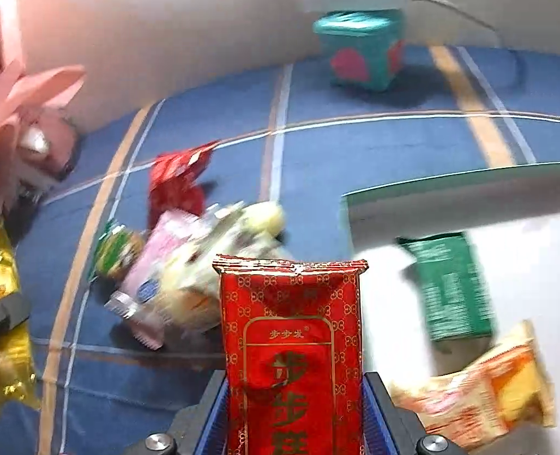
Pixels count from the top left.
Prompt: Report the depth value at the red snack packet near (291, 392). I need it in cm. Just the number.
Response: 9.6

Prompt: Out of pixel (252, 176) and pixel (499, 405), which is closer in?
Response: pixel (499, 405)

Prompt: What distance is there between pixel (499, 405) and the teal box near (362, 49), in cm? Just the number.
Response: 32.6

